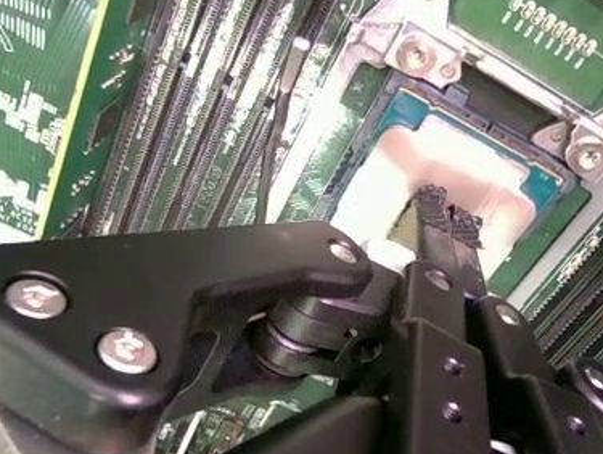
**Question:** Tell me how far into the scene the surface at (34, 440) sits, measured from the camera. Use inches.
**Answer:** 2.7 in

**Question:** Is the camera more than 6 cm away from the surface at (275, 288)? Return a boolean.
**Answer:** True

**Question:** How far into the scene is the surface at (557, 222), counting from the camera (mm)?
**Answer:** 157 mm

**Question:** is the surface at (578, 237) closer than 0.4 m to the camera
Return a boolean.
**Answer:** True

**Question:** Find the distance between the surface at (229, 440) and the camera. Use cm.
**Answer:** 21.5 cm

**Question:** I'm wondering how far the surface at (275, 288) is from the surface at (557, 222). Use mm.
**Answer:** 91 mm

